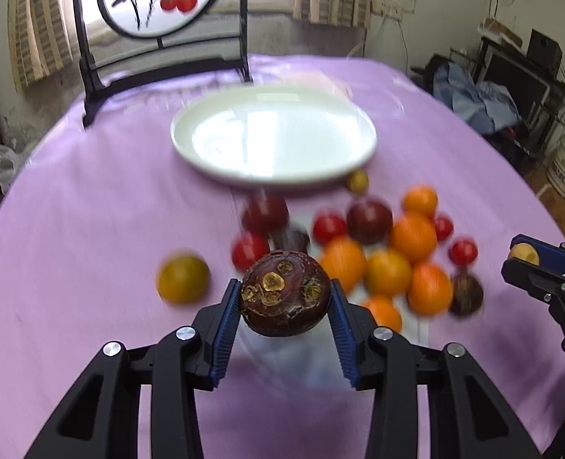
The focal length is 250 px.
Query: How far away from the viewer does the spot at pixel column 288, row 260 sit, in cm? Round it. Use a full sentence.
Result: The spot at pixel column 288, row 260 lies at roughly 12 cm from the camera.
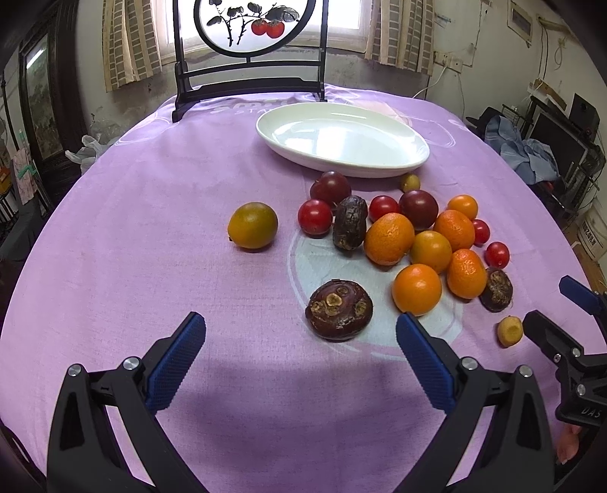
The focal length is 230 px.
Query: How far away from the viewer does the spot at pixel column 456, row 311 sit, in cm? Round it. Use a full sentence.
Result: The spot at pixel column 456, row 311 lies at roughly 16 cm from the camera.
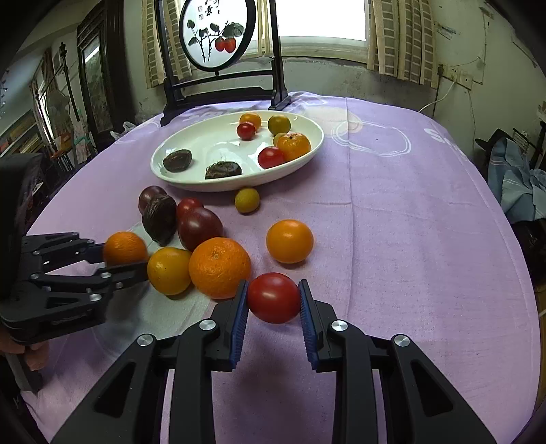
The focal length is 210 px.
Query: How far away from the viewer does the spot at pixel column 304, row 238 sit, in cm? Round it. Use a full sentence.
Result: The spot at pixel column 304, row 238 lies at roughly 15 cm from the camera.
